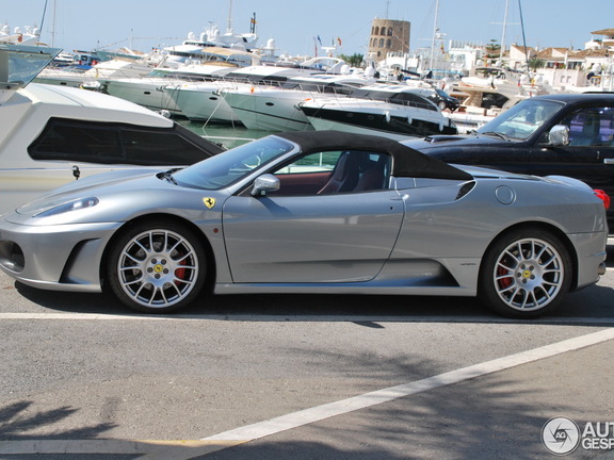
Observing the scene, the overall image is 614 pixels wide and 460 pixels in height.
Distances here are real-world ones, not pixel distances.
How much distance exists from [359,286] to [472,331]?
90 centimetres

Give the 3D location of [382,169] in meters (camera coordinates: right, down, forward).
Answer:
(0.59, -0.47, 6.17)

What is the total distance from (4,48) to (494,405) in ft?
23.0

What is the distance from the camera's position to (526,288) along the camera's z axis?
623 cm

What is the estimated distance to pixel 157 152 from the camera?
940cm

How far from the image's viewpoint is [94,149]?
9.12m

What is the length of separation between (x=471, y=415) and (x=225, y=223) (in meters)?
2.34

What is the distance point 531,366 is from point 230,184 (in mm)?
2513

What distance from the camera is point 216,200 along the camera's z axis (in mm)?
5765

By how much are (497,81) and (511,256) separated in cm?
4643

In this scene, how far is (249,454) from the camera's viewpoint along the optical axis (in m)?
3.65

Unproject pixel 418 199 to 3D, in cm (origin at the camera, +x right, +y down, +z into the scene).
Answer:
(86, -23, 606)

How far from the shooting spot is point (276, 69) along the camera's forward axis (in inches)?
1728

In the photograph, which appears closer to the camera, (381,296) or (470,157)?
(381,296)

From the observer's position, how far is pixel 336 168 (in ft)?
20.2

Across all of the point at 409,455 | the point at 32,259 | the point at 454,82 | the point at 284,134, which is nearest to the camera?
the point at 409,455

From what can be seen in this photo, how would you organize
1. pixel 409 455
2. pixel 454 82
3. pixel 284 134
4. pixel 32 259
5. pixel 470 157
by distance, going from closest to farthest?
pixel 409 455
pixel 32 259
pixel 284 134
pixel 470 157
pixel 454 82

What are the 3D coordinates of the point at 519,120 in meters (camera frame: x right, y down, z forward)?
(2.53, -1.30, 9.38)

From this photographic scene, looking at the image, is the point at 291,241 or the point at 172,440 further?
the point at 291,241

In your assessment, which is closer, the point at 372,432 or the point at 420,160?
the point at 372,432

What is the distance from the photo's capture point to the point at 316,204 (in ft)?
19.4

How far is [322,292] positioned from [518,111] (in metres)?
4.81

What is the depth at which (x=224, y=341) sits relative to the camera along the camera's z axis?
17.2ft
